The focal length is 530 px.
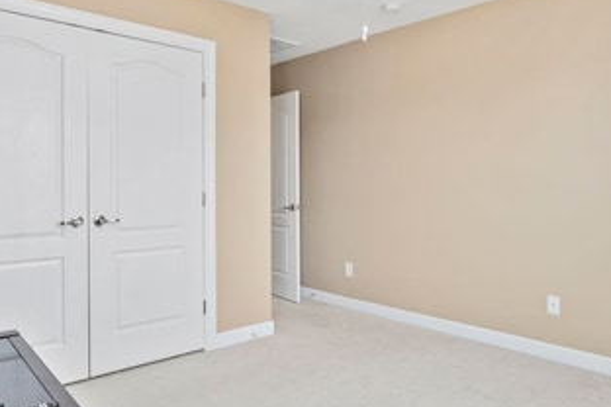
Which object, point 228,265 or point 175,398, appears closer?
point 175,398

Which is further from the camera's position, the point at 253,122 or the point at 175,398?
the point at 253,122

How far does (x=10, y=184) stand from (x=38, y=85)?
0.54 meters

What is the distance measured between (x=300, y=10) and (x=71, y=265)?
2.28 metres

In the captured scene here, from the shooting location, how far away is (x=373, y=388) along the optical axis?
291cm

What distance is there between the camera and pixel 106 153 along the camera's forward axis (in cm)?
304

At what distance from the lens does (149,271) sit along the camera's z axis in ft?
10.7

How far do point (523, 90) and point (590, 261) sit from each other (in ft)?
3.74

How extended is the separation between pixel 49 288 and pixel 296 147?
96.6 inches

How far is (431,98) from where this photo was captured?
402 cm

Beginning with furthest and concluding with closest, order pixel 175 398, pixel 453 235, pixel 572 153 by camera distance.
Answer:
pixel 453 235 → pixel 572 153 → pixel 175 398

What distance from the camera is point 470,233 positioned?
3.81m

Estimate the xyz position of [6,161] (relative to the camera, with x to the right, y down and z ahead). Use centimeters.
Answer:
(-152, -22, 269)

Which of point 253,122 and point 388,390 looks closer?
point 388,390

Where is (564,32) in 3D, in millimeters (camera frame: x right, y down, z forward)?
(1585, -1053, 3272)

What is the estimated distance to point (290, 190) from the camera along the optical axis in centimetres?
480

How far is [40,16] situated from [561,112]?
10.0 ft

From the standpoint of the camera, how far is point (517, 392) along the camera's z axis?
288 centimetres

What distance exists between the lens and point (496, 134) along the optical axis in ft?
11.9

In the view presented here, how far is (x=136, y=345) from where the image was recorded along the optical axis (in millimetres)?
3208

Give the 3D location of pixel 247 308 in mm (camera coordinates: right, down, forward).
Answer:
(-410, 732, 3773)

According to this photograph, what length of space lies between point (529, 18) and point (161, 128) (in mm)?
2443

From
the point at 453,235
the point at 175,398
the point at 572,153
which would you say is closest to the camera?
the point at 175,398
